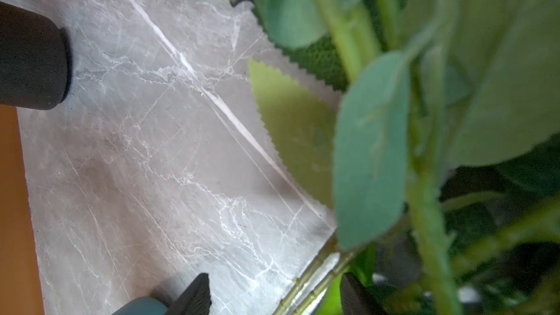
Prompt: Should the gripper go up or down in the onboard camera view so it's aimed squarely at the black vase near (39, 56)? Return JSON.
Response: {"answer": "up"}

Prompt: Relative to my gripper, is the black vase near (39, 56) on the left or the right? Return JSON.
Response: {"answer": "left"}

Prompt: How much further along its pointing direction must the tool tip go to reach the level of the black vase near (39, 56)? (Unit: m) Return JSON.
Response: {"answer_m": 0.166}

